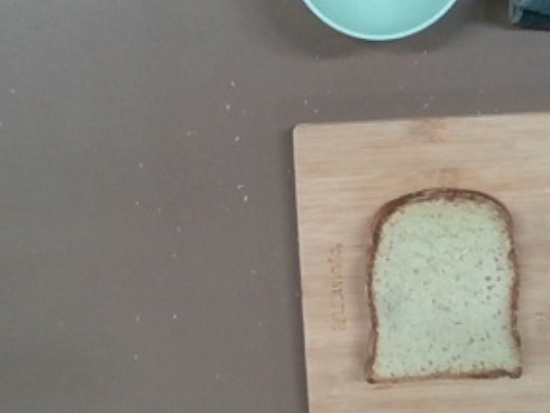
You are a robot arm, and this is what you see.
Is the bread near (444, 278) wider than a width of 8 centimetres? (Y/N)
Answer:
Y.
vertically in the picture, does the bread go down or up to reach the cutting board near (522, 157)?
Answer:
Up.
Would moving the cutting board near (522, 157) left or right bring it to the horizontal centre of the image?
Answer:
Left.
